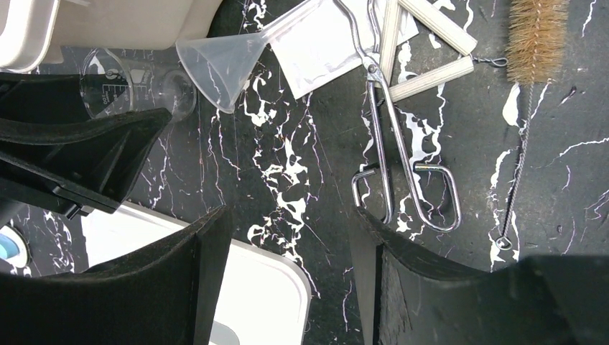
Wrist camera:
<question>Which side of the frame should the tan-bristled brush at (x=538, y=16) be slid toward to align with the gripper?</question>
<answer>left</answer>
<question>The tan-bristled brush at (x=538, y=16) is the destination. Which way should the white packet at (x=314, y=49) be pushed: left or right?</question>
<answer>right</answer>
